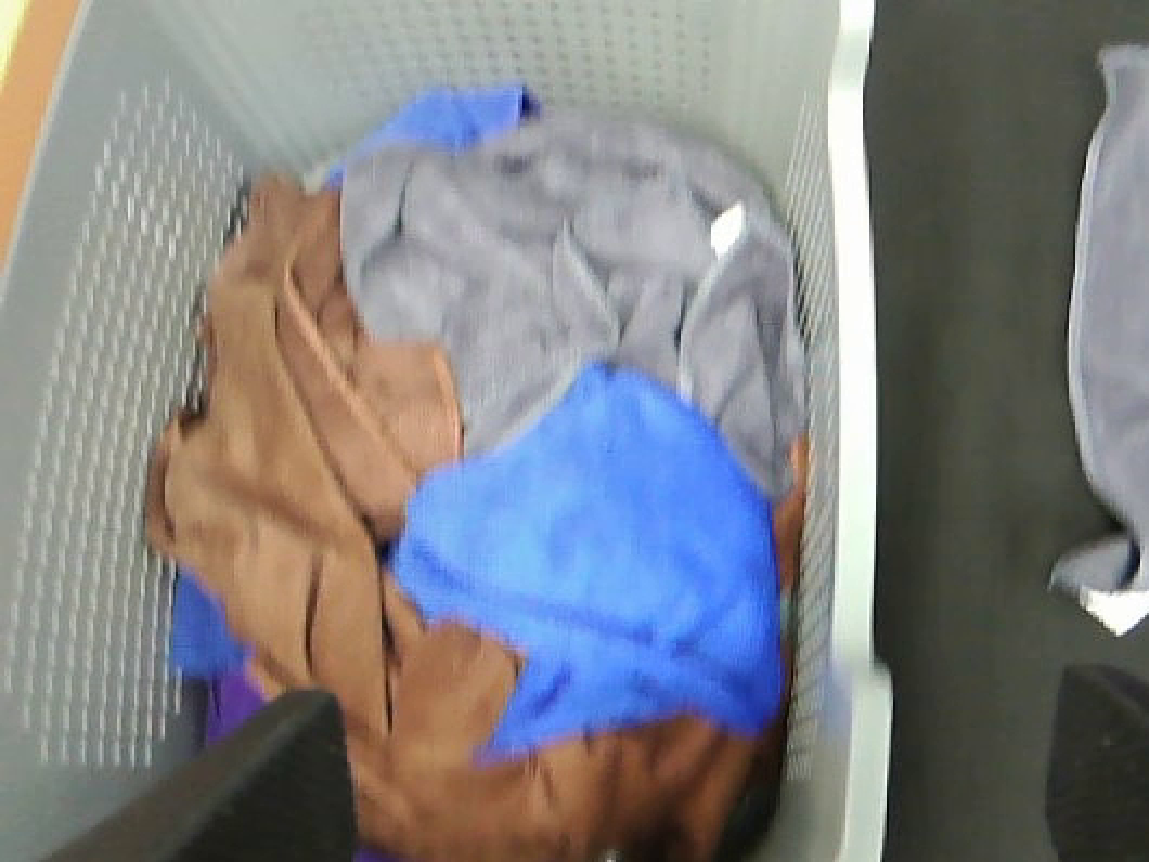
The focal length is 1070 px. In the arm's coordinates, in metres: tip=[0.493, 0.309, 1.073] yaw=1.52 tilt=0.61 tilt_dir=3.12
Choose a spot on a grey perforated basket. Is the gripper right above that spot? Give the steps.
Grey perforated basket: at (185, 96)
Going straight down, the gripper lands at: (688, 747)
Offset right in the picture ≈ -0.197 m
Offset up in the picture ≈ 0.245 m
Picture right, in the arm's axes = (cos(yaw), sin(yaw)) = (cos(1.52), sin(1.52)) = (0.051, 0.999)
Picture up, in the arm's axes = (-sin(yaw), cos(yaw)) = (-0.999, 0.051)
Move = offset right × picture right + offset up × picture up = -0.197 × (0.051, 0.999) + 0.245 × (-0.999, 0.051) = (-0.255, -0.184) m
Goal = tip + move = (0.493, 0.309) + (-0.255, -0.184) = (0.238, 0.125) m
Distance to move = √((-0.255)² + (-0.184)²) = 0.314 m
Lined up (within 0.02 m)? 0.314 ≥ 0.02, so no
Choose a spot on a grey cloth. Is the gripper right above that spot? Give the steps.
Grey cloth: at (579, 239)
Going straight down, the gripper lands at: (688, 747)
Offset right in the picture ≈ -0.047 m
Offset up in the picture ≈ 0.207 m
Picture right, in the arm's axes = (cos(yaw), sin(yaw)) = (cos(1.52), sin(1.52)) = (0.051, 0.999)
Picture up, in the arm's axes = (-sin(yaw), cos(yaw)) = (-0.999, 0.051)
Move = offset right × picture right + offset up × picture up = -0.047 × (0.051, 0.999) + 0.207 × (-0.999, 0.051) = (-0.209, -0.036) m
Goal = tip + move = (0.493, 0.309) + (-0.209, -0.036) = (0.284, 0.273) m
Distance to move = √((-0.209)² + (-0.036)²) = 0.212 m
Lined up (within 0.02 m)? 0.212 ≥ 0.02, so no
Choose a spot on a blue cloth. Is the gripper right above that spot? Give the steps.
Blue cloth: at (603, 542)
Going straight down, the gripper lands at: (688, 747)
Offset right in the picture ≈ -0.032 m
Offset up in the picture ≈ 0.075 m
Picture right, in the arm's axes = (cos(yaw), sin(yaw)) = (cos(1.52), sin(1.52)) = (0.051, 0.999)
Picture up, in the arm's axes = (-sin(yaw), cos(yaw)) = (-0.999, 0.051)
Move = offset right × picture right + offset up × picture up = -0.032 × (0.051, 0.999) + 0.075 × (-0.999, 0.051) = (-0.077, -0.028) m
Goal = tip + move = (0.493, 0.309) + (-0.077, -0.028) = (0.416, 0.281) m
Distance to move = √((-0.077)² + (-0.028)²) = 0.082 m
Lined up (within 0.02 m)? 0.082 ≥ 0.02, so no
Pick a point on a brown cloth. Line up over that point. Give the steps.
Brown cloth: at (282, 481)
Going straight down, the gripper lands at: (688, 747)
Offset right in the picture ≈ -0.155 m
Offset up in the picture ≈ 0.098 m
Picture right, in the arm's axes = (cos(yaw), sin(yaw)) = (cos(1.52), sin(1.52)) = (0.051, 0.999)
Picture up, in the arm's axes = (-sin(yaw), cos(yaw)) = (-0.999, 0.051)
Move = offset right × picture right + offset up × picture up = -0.155 × (0.051, 0.999) + 0.098 × (-0.999, 0.051) = (-0.106, -0.150) m
Goal = tip + move = (0.493, 0.309) + (-0.106, -0.150) = (0.387, 0.159) m
Distance to move = √((-0.106)² + (-0.150)²) = 0.184 m
Lined up before moving (within 0.02 m)? 0.184 ≥ 0.02, so no
